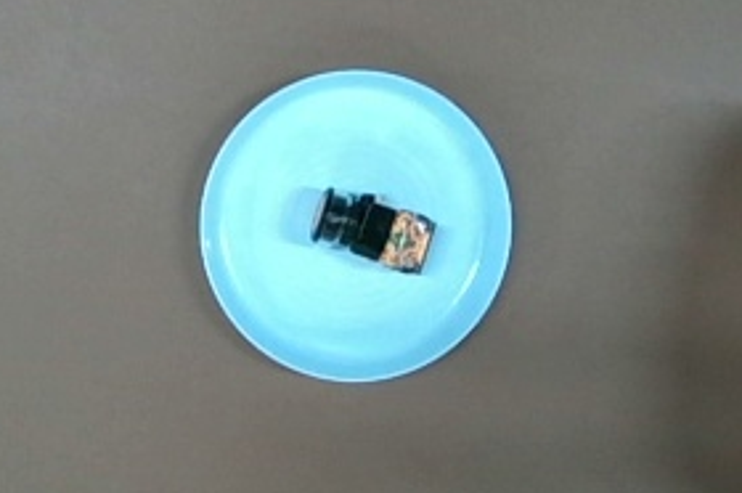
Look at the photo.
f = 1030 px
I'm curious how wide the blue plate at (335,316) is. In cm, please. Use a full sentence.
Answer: From the image, the width of the blue plate at (335,316) is estimated at 18.5 cm.
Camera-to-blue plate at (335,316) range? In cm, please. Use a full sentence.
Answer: From where the picture was taken, the blue plate at (335,316) is about 63.0 cm away.
